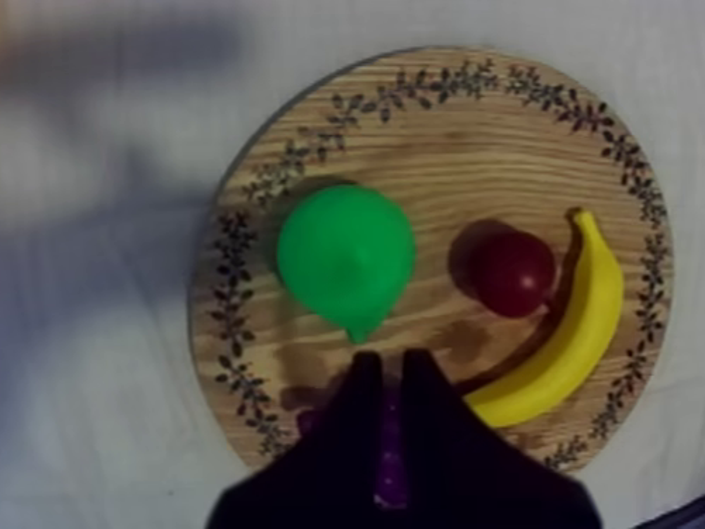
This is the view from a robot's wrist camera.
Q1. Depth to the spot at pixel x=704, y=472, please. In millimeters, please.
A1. approximately 412 mm

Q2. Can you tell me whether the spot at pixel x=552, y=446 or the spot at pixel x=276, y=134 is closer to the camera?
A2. the spot at pixel x=276, y=134

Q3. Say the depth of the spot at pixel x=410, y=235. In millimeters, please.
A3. approximately 276 mm

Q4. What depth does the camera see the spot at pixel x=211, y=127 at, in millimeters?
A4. approximately 292 mm

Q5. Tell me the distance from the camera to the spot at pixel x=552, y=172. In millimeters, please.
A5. approximately 324 mm

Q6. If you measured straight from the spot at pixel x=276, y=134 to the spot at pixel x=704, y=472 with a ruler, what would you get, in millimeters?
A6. approximately 478 mm

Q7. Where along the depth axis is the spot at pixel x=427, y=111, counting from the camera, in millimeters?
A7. approximately 300 mm

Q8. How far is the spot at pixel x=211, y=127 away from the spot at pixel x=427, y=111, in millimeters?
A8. approximately 122 mm

